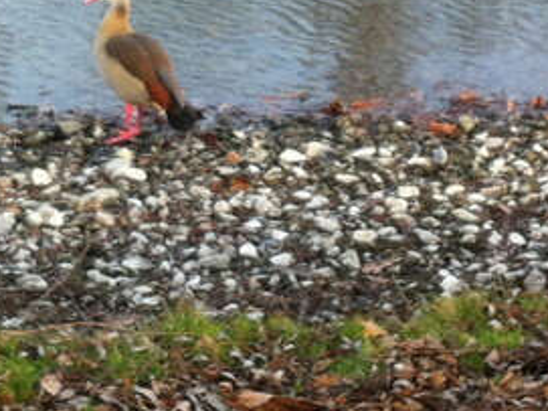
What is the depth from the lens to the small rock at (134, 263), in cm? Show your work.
Edge pixels: (121, 265), (151, 264)
Actual size across the view ~ 22.4 cm
Size in pixels = sqrt((151 - 121)**2 + (265 - 264)**2) = 30 px
Focal length ~ 1400 px
Distance = focal length * actual size / size in pixels = 1400 * 22.4 / 30 = 1045.3 cm
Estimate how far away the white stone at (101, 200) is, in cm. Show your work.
Edge pixels: (78, 207), (117, 190)
Actual size across the view ~ 35.6 cm
Size in pixels = sqrt((117 - 78)**2 + (207 - 190)**2) = 43 px
Distance = focal length * actual size / size in pixels = 1400 * 35.6 / 43 = 1159.1 cm
